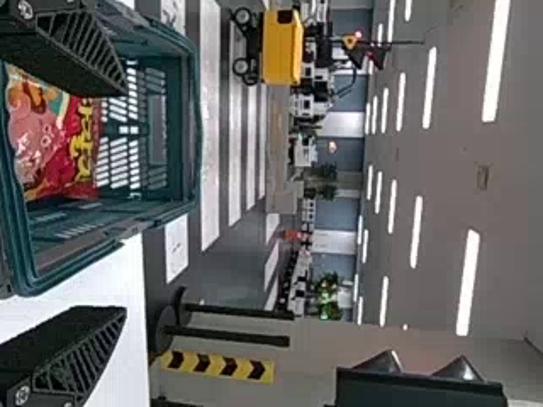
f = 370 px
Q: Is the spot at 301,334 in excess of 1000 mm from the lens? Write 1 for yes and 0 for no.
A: 1
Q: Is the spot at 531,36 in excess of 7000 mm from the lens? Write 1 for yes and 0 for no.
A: 0
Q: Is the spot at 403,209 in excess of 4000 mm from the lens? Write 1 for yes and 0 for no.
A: 1
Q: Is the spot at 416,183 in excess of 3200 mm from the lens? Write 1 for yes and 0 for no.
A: 1
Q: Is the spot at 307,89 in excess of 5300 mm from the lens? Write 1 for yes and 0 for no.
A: 1
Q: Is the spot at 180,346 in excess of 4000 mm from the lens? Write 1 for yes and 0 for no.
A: 0
